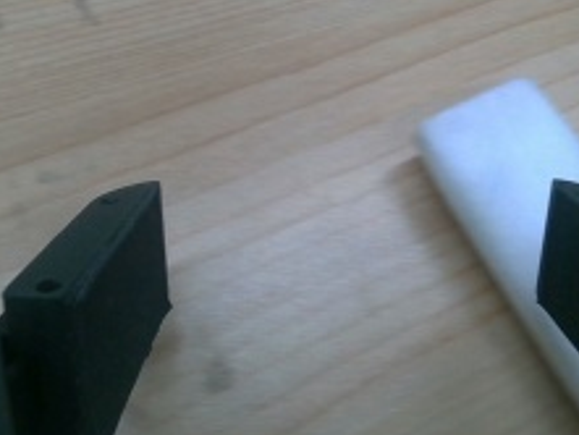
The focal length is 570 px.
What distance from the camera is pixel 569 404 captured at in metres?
0.119

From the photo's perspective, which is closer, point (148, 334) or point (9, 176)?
point (148, 334)

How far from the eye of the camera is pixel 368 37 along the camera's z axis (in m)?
0.150

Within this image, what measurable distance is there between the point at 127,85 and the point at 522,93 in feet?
0.311

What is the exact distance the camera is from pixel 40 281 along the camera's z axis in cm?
6.8

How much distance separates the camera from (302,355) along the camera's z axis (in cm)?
11.8

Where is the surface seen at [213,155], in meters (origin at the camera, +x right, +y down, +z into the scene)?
(-0.018, -0.014, 0.132)

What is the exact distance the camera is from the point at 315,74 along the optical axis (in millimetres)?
144

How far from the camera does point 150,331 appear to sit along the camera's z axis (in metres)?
0.093

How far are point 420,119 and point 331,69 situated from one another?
2.6cm

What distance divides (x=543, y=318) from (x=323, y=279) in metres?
0.046

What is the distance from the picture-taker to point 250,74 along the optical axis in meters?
0.142

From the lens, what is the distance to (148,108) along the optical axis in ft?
0.444

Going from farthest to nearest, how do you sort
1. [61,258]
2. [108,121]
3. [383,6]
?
[383,6] → [108,121] → [61,258]

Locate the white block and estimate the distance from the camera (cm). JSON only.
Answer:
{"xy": [512, 174], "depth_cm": 12.5}

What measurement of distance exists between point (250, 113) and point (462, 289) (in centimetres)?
6.4

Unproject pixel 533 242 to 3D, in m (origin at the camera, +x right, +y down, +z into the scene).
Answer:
(0.052, 0.005, 0.120)

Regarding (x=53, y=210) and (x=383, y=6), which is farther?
(x=383, y=6)
